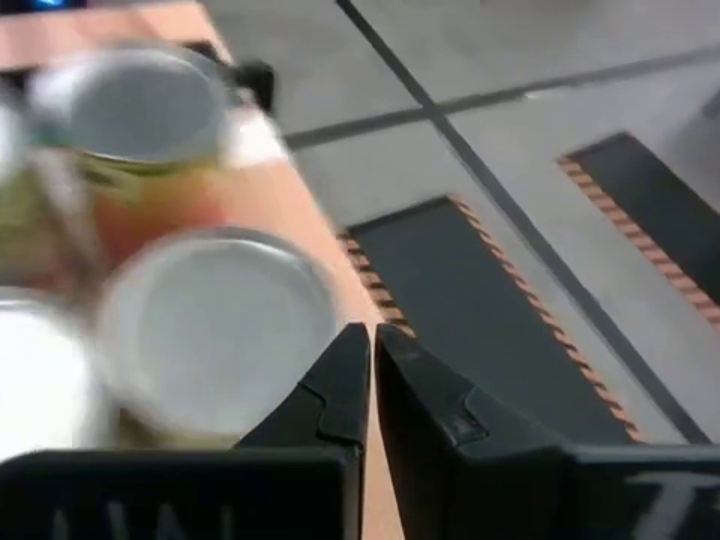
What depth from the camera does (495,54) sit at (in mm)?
2149

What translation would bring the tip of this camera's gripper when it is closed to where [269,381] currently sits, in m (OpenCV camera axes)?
(-0.029, 0.012, 0.023)

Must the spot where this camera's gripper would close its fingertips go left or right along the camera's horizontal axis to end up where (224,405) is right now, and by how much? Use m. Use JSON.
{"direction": "left", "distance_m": 0.040}

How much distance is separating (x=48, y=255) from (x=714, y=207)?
2297 millimetres

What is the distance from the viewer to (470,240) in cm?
155.3

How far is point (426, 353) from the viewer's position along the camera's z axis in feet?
0.29

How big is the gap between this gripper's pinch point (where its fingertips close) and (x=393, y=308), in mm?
1250

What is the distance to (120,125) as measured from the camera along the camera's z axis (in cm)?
16.6

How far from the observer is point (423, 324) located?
1350 millimetres

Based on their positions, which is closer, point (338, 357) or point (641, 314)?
point (338, 357)

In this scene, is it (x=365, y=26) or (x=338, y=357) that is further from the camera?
(x=365, y=26)

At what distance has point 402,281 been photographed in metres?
1.41

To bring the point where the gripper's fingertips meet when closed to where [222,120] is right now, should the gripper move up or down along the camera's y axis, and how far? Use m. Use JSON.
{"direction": "up", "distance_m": 0.075}

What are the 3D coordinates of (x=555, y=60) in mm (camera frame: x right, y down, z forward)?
(873, -938, 2232)

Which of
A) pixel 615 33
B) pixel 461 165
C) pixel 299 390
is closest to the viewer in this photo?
pixel 299 390

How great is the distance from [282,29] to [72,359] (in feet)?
6.75

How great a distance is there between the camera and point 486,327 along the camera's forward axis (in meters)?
1.40

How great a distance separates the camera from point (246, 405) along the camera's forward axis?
12.8 centimetres

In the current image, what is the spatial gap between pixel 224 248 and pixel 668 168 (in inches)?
89.30

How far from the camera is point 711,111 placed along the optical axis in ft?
7.52

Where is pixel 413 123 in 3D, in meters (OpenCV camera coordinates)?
(0.189, -0.530, 1.784)

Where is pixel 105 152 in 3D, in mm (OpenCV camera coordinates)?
(-85, -39, 158)

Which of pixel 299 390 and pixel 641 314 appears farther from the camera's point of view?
pixel 641 314

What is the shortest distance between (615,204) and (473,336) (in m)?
0.86

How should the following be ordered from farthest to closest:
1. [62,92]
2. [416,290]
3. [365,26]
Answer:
1. [365,26]
2. [416,290]
3. [62,92]

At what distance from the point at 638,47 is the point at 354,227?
1.95 meters

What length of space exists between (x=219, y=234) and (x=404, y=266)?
129.0 cm
